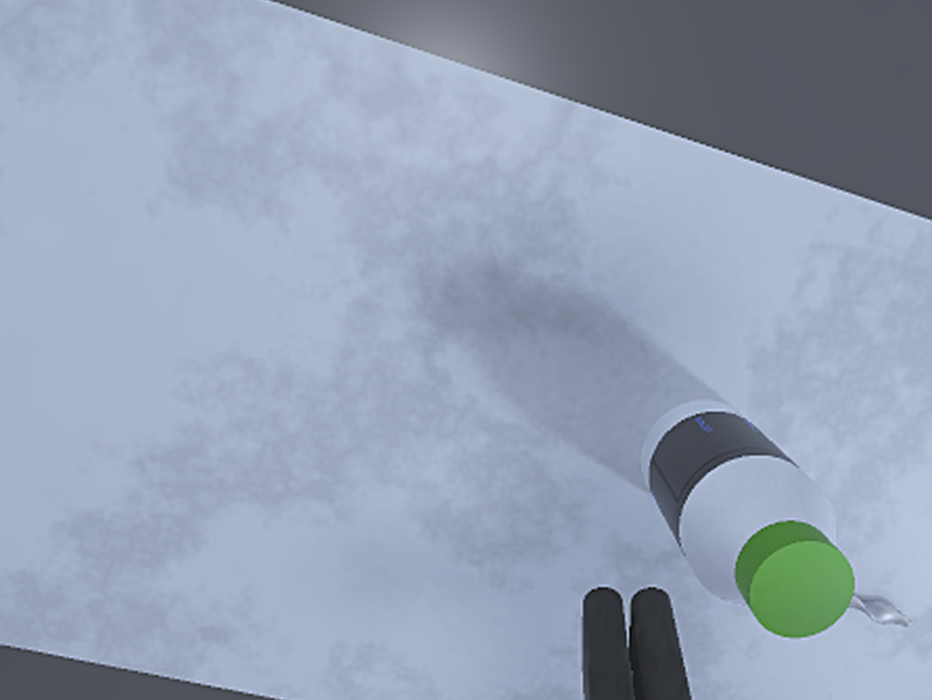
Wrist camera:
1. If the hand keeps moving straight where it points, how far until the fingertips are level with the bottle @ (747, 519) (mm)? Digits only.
113
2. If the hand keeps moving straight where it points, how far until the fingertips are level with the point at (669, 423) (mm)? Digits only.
187
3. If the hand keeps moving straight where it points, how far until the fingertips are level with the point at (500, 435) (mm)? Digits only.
190
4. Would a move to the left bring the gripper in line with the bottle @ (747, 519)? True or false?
false
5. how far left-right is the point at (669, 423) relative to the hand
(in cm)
right 3.5
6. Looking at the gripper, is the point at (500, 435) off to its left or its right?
left
